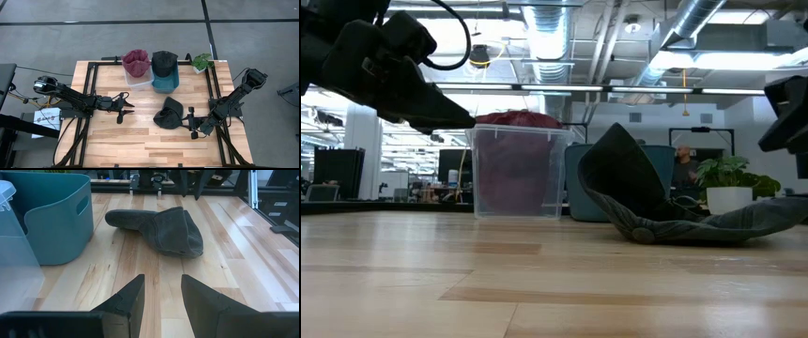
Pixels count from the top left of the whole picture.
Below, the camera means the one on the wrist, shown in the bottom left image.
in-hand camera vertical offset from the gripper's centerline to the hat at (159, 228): up 0.010 m
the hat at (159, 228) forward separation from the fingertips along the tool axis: 0.167 m
